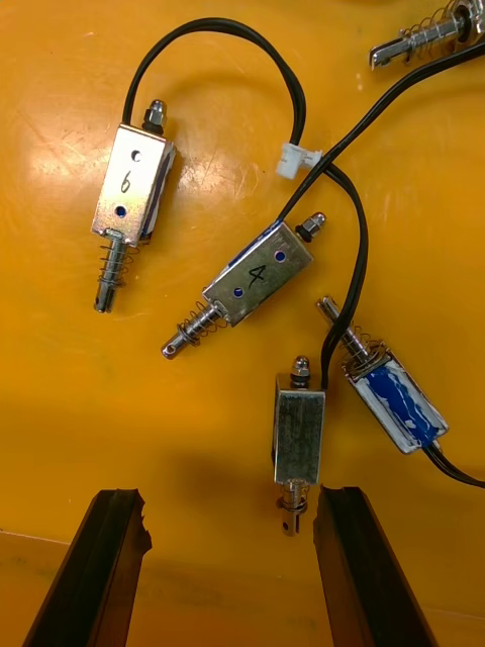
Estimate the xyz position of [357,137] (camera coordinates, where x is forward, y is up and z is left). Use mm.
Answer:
(115, 51, -36)

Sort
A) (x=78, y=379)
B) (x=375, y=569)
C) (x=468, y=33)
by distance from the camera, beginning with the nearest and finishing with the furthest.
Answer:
(x=375, y=569), (x=468, y=33), (x=78, y=379)

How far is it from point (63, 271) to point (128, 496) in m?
0.07

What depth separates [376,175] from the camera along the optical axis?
11.6 centimetres

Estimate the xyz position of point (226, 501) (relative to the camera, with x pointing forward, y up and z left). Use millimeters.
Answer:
(136, -65, 2)

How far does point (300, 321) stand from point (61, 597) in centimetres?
8.9

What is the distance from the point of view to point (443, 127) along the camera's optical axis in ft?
0.37

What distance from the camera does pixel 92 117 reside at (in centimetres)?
11.8

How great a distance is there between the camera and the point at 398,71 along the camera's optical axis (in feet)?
0.37

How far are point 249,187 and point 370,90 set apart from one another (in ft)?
0.14

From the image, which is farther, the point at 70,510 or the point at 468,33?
the point at 70,510

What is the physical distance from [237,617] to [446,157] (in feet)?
0.51

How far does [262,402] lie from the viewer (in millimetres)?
130

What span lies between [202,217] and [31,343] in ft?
0.23

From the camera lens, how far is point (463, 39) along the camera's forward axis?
0.10m

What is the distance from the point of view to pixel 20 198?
0.12 metres

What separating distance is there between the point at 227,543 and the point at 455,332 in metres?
0.10

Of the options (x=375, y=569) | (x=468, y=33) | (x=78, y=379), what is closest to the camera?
(x=375, y=569)

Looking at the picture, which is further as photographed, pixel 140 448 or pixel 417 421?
pixel 140 448

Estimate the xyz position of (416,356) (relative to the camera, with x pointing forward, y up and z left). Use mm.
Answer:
(124, -13, -57)

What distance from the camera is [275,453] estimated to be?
118mm

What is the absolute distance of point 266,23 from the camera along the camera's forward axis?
11.2 cm

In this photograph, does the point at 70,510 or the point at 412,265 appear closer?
the point at 412,265
